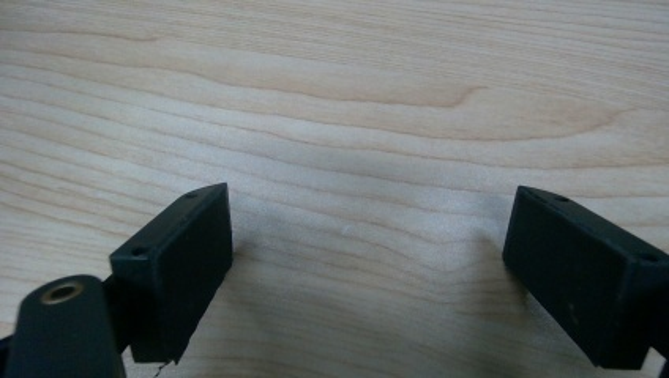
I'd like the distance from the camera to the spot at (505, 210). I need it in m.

Somewhere near 0.11 m.

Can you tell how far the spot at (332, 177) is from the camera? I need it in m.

I'd estimate 0.11 m.

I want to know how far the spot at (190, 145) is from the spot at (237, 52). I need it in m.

Straight line: 0.05 m.

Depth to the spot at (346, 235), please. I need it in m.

I'd say 0.10 m.

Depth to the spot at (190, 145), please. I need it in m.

Roughly 0.12 m.

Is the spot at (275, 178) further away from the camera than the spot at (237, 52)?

no

